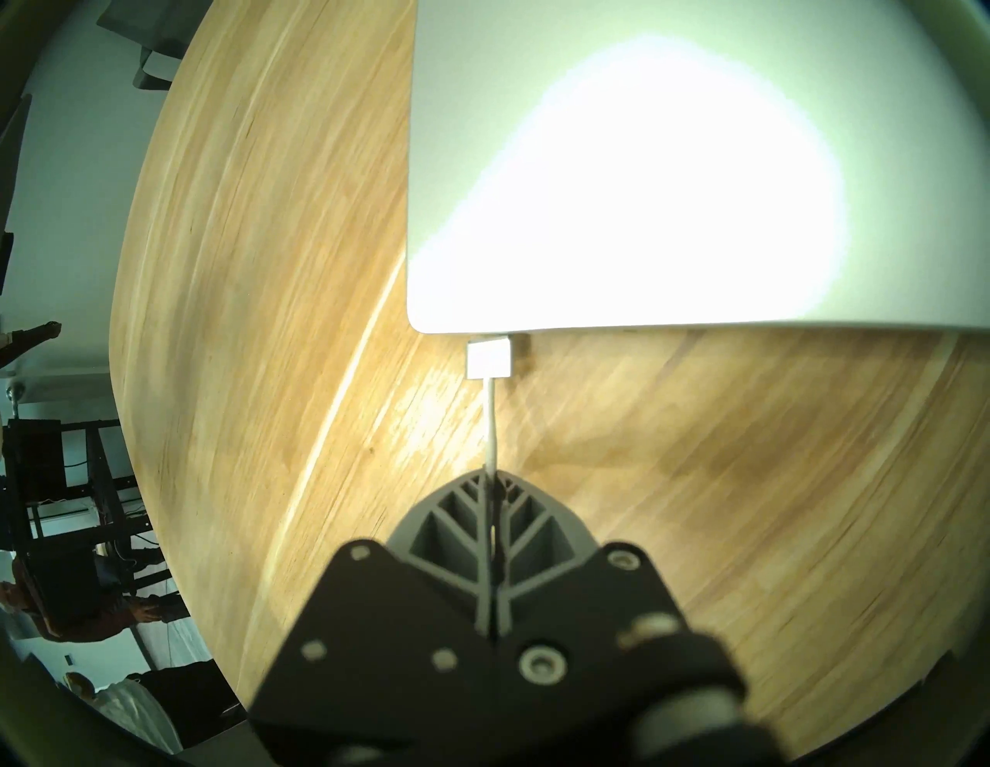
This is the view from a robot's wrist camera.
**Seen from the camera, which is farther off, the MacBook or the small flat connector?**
the small flat connector

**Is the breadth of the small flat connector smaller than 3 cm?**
yes

